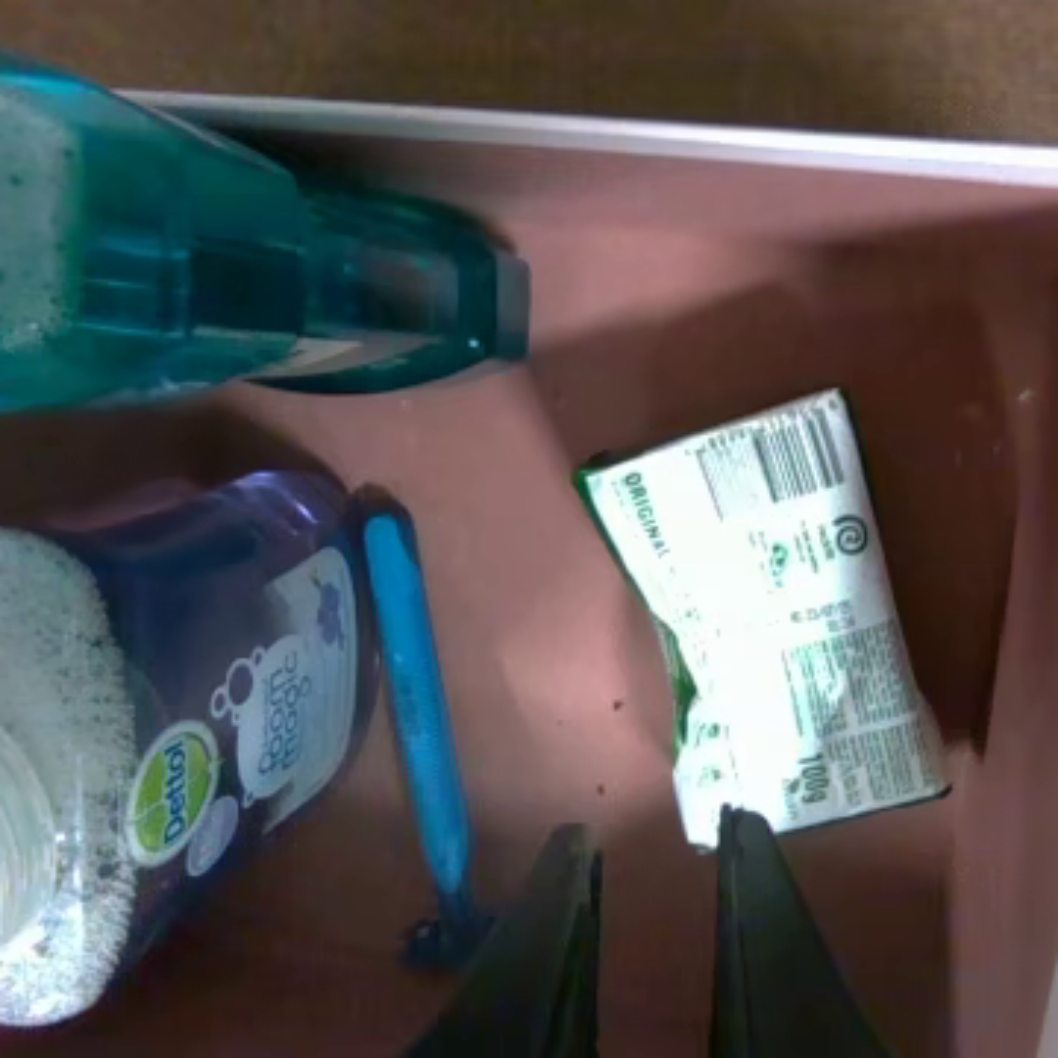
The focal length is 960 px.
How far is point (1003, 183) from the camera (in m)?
0.121
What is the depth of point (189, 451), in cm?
22.9
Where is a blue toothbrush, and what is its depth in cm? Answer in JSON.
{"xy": [445, 938], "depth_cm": 24.3}
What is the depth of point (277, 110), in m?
0.136
